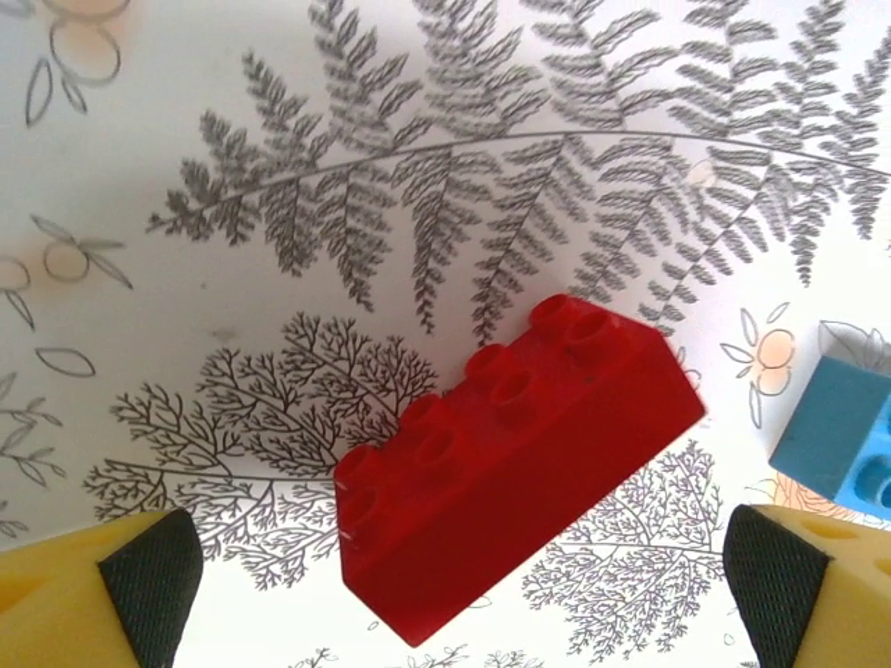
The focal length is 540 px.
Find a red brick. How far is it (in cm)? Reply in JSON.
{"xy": [522, 465], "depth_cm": 9.0}
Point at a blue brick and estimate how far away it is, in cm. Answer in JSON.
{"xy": [844, 439], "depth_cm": 12.5}
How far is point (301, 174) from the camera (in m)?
0.10
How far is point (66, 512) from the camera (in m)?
0.10
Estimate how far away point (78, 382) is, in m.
0.10
